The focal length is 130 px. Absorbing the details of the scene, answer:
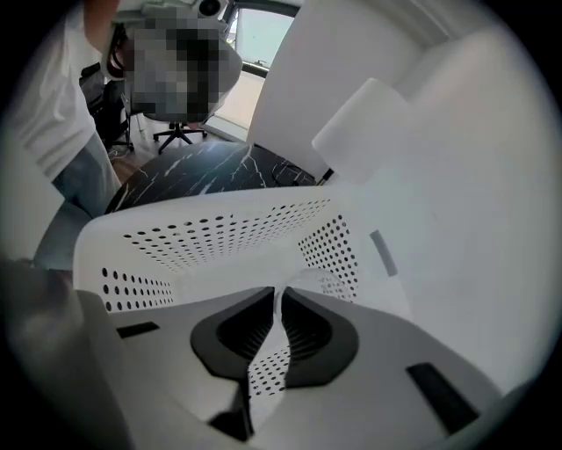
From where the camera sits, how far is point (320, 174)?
5.342ft

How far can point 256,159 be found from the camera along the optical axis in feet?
1.604

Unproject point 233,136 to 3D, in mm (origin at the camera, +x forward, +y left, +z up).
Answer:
(1575, 668, 1206)

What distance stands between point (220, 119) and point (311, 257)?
2378 millimetres

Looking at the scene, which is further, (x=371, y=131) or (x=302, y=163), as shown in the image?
(x=302, y=163)

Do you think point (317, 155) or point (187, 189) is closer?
point (187, 189)

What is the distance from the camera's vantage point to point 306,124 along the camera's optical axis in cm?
120.1

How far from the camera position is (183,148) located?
381 millimetres

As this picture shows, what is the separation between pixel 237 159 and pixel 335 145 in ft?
1.192

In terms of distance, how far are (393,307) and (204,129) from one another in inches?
94.63

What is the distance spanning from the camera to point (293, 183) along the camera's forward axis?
19.79 inches

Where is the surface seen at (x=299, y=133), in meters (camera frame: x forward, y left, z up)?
(1.300, -0.201, 1.013)

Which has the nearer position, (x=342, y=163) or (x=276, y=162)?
(x=342, y=163)

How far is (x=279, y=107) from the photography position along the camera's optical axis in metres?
1.138

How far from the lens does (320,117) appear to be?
1102 millimetres

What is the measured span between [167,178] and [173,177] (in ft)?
0.063

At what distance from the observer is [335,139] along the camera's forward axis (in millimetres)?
214
